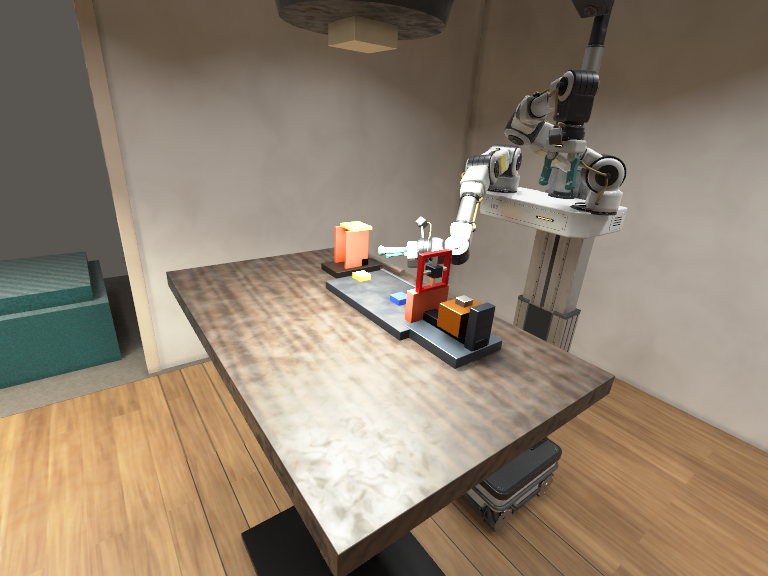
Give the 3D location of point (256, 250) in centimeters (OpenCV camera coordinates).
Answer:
(-84.9, -25.0, 264.3)

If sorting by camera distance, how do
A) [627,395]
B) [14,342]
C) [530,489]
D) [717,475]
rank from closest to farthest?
[530,489] → [717,475] → [14,342] → [627,395]

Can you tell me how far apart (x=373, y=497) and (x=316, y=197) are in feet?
7.983

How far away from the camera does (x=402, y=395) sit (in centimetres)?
78.5

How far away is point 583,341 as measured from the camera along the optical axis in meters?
2.912

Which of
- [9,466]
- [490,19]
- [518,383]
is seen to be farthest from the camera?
[490,19]

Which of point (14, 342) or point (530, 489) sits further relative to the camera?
point (14, 342)

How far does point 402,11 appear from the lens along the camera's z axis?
2.203 ft

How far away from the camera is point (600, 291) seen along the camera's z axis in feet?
9.005

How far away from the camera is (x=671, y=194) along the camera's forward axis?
2309mm

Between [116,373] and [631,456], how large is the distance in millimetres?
3020

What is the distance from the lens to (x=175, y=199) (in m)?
2.253

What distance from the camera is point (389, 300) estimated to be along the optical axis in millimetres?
1137

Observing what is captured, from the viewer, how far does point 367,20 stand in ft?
2.386

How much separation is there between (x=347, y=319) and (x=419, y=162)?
243.0 centimetres

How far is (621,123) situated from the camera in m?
2.450

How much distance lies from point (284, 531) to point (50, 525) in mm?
924

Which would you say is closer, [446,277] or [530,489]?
[446,277]

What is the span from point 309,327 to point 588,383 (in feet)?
2.171

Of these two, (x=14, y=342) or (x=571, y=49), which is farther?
(x=571, y=49)

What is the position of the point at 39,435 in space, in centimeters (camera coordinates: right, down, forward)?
(-172.4, 73.8, 198.6)

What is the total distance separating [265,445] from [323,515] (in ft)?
0.612

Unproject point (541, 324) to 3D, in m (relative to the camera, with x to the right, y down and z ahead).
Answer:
(0.638, 0.148, 1.608)
